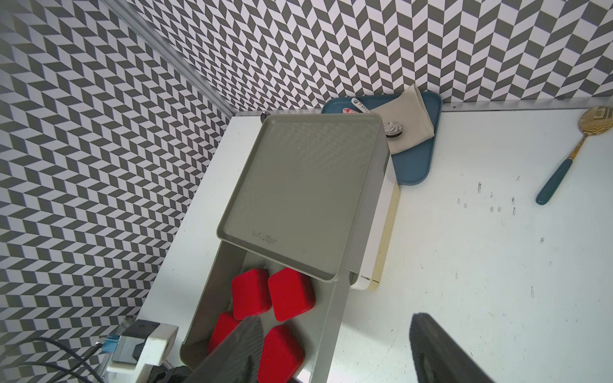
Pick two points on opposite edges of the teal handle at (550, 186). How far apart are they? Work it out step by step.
True span ≈ 8.9 cm
Opposite edges: (538, 204), (570, 159)
Span in pixels = √((570 - 538)² + (204 - 159)²) = 55 px
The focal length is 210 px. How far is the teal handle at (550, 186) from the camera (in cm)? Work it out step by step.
Depth = focal length · true span / span in pixels = 210 · 8.9 / 55 = 34.0 cm
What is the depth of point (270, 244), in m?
0.264
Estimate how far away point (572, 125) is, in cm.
37.0
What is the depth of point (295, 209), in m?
0.264
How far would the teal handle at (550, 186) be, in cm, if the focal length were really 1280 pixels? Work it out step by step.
Depth = focal length · true span / span in pixels = 1280 · 8.9 / 55 = 207.1 cm
